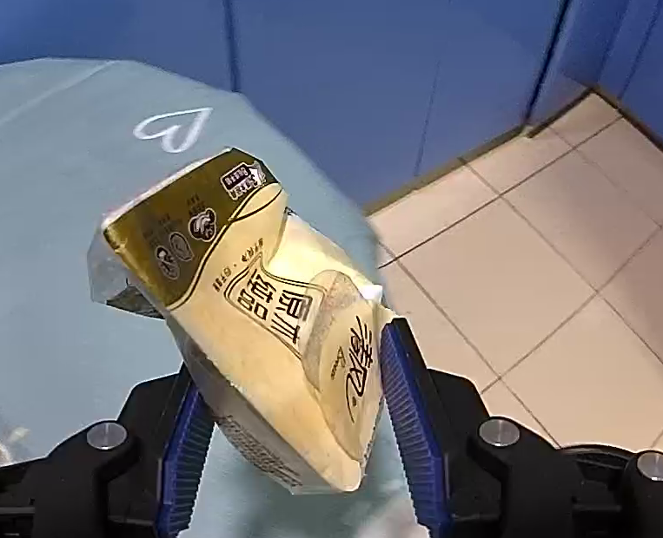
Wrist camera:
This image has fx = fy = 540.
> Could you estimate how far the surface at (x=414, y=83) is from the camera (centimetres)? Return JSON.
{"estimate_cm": 83.3}
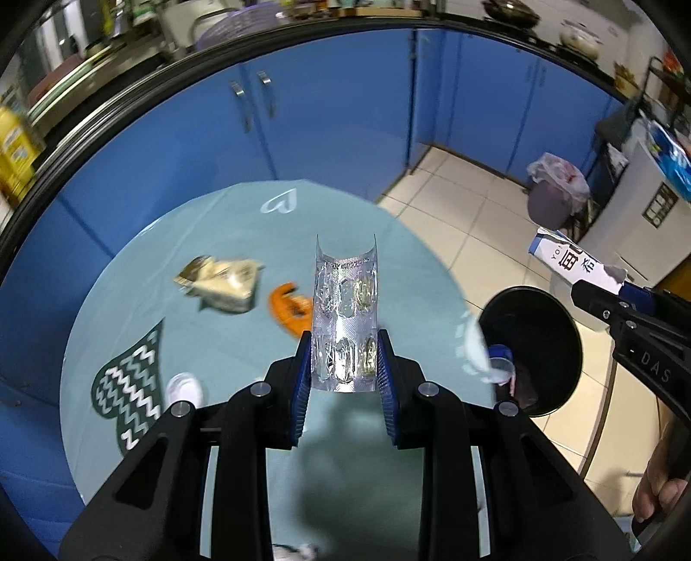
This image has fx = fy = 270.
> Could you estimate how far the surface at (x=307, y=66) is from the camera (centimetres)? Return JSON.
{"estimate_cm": 45.1}
